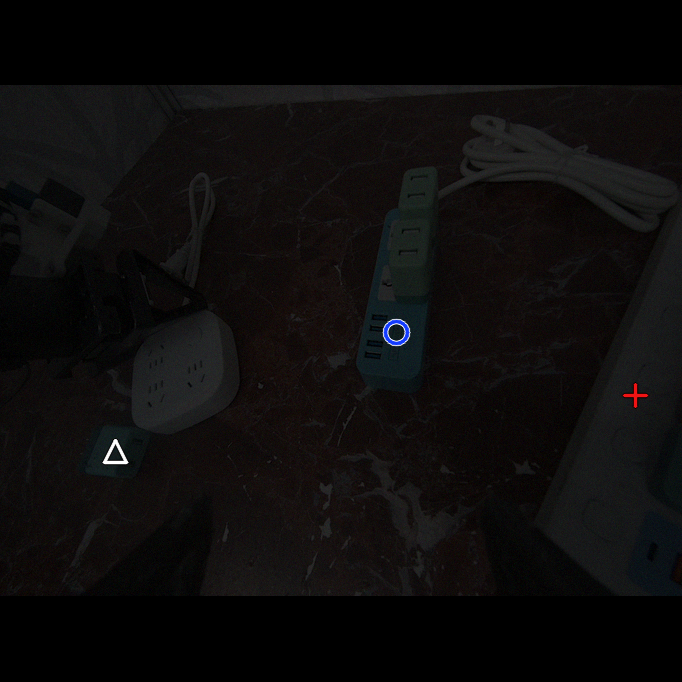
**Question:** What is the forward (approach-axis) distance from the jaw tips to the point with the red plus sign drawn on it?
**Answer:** The approach depth from the fingertips to the point with the red plus sign drawn on it is about 7.4cm.

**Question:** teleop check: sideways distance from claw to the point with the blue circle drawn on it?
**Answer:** The side-to-side move that centers the gripper on the point with the blue circle drawn on it is 4.5cm to the right.

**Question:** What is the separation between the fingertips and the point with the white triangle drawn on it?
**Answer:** Straight-line range from the fingertips to the point with the white triangle drawn on it: 25.9cm.

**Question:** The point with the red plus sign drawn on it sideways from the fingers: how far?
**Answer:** Seen from the wrist camera, the point with the red plus sign drawn on it is offset from the fingertips by 17.3cm to the right.

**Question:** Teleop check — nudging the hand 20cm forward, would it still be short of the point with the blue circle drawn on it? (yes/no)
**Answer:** no

